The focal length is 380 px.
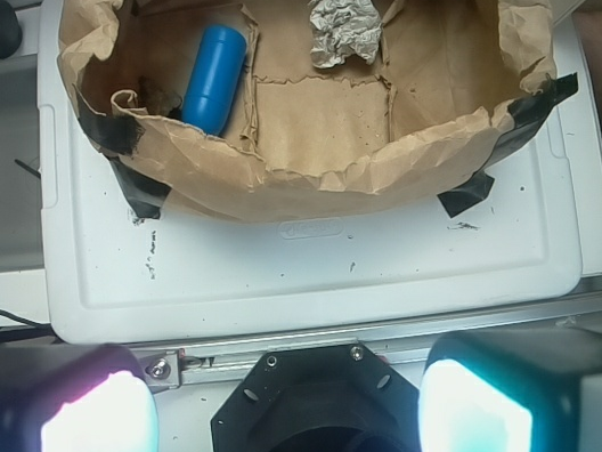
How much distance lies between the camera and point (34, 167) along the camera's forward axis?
27.8cm

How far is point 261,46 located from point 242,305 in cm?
19.9

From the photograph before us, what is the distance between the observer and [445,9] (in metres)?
0.288

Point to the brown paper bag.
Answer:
(302,167)

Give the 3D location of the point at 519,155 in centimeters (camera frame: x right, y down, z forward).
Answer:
(16.8, -5.4, 29.3)

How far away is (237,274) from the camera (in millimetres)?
276

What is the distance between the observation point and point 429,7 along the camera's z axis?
29.1cm

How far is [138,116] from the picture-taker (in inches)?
6.02

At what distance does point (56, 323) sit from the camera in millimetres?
266

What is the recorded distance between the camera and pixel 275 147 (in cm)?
28.4

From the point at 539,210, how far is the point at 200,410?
0.297m

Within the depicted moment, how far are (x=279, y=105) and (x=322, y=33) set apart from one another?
0.058 metres

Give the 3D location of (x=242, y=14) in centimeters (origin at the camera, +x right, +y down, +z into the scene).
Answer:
(-4.5, -16.6, 29.0)

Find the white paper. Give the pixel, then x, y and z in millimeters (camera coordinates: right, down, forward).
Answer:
(343, 25), at (31, -144, 271)

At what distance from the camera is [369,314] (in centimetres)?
27.7

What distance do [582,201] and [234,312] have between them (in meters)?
0.281
